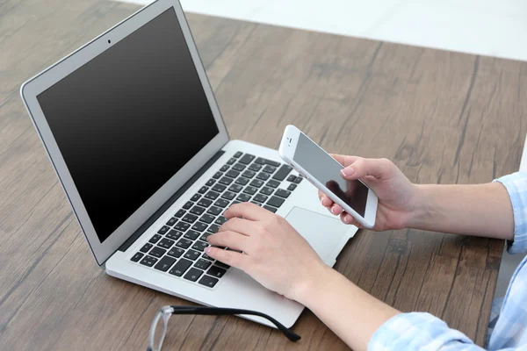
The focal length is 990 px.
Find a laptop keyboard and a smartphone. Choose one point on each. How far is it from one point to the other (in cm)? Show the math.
Laptop keyboard: at (208, 218), depth ≈ 118.0 cm
Smartphone: at (328, 175), depth ≈ 111.8 cm
Gap in the image plane ≈ 14.8 cm
Depth gap = 118.0 − 111.8 = 6.2 cm
Distance = √(gap in the image plane² + depth gap²) = √(14.8² + 6.2²) = 16.0 cm
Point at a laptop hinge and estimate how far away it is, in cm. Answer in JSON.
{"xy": [169, 203], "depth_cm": 120.7}
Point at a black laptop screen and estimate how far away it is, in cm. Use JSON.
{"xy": [130, 121], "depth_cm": 116.9}
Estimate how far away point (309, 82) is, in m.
1.463
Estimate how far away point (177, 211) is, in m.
1.189
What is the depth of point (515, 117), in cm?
137.4
